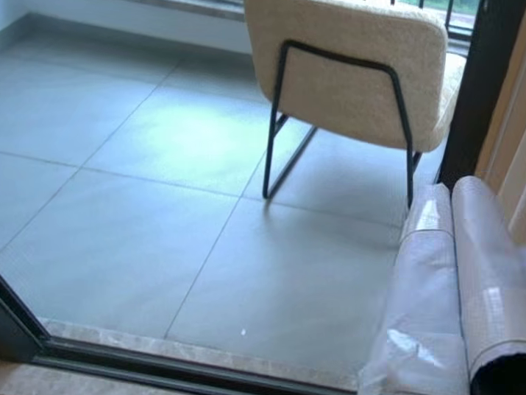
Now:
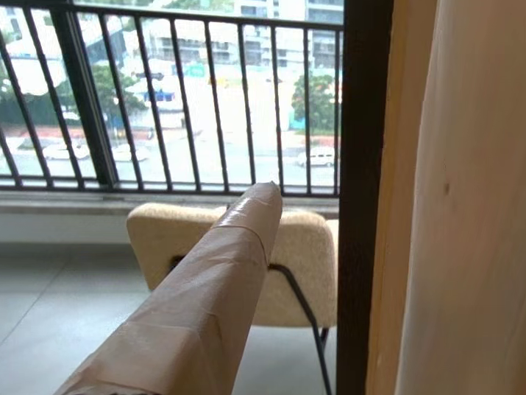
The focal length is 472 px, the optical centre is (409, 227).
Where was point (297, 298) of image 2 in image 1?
[398, 109]
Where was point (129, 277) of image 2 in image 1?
[234, 84]
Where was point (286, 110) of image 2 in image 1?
out of view
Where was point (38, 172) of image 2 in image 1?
out of view
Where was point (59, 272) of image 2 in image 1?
[173, 68]
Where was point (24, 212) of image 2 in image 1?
[146, 2]
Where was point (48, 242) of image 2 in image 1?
[165, 39]
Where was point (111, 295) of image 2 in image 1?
[218, 97]
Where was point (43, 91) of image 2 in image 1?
out of view
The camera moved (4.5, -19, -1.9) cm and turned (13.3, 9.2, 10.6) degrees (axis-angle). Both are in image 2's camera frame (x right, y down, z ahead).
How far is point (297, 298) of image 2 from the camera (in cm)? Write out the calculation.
Same point in image 1: (398, 109)
Lens distortion: small
With the camera's turn undone = (398, 109) rotated by (-13.3, -9.2, -10.6) degrees = (311, 230)
Parallax in y = 230 - 298 = -68 px
Pixels from centre = 230 - 227 = 3 px
Depth = (focal length × move down - pixels from centre × move ahead) / parallax = (472 × (-19) - 3 × (-1.9)) / (-68) = (-8968 - (-5.7)) / (-68) = -8962.3 / (-68) = 131.8 cm
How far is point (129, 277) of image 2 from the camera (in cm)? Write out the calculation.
Same point in image 1: (234, 84)
Lens distortion: small
With the camera's turn undone = (234, 84) rotated by (-13.3, -9.2, -10.6) degrees = (135, 233)
Parallax in y = 233 - 277 = -44 px
Pixels from centre = 233 - 227 = 6 px
Depth = (focal length × move down - pixels from centre × move ahead) / parallax = (472 × (-19) - 6 × (-1.9)) / (-44) = (-8968 - (-11.4)) / (-44) = -8956.6 / (-44) = 203.6 cm
